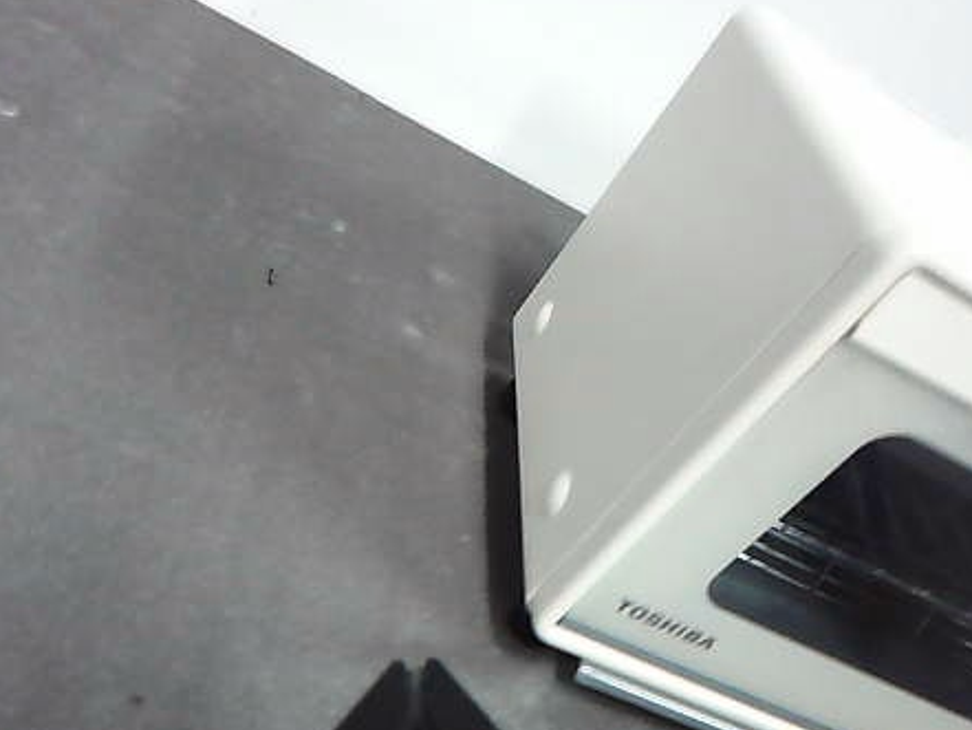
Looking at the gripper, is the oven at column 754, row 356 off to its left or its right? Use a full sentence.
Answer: The lateral correction needed for the oven at column 754, row 356 is to the right.
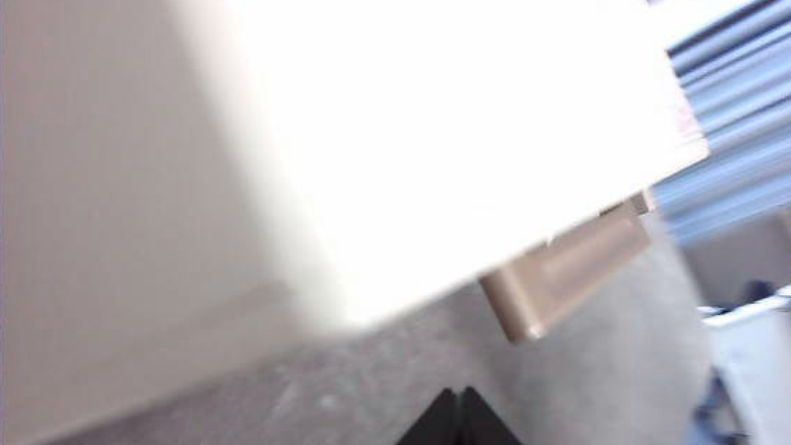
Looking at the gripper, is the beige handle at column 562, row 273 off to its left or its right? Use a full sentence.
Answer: The lateral correction needed for the beige handle at column 562, row 273 is to the right.
